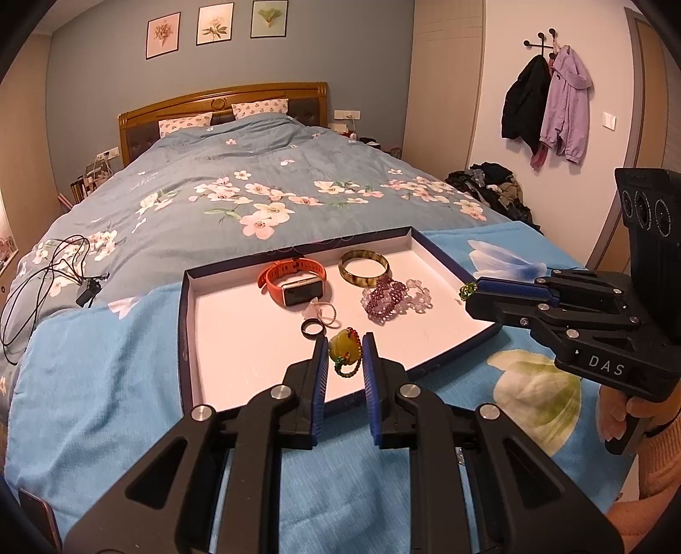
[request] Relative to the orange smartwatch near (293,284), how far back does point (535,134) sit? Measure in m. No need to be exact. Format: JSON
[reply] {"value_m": 0.79}
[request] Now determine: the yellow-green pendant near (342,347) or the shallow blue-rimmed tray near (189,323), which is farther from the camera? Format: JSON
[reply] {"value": "shallow blue-rimmed tray"}
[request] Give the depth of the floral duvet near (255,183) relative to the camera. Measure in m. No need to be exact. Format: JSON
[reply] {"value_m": 0.75}
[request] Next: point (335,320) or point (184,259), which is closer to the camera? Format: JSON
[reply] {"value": "point (335,320)"}
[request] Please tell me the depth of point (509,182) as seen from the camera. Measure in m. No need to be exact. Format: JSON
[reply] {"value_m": 1.39}
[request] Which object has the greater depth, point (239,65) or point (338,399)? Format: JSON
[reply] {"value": "point (239,65)"}
